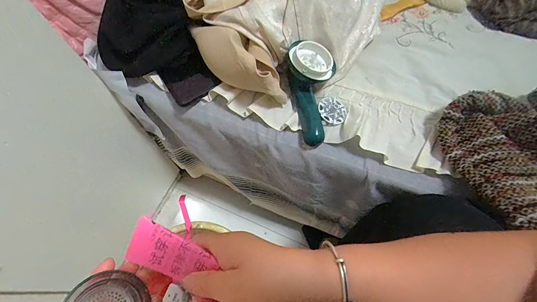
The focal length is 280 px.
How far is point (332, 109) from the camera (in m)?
0.40
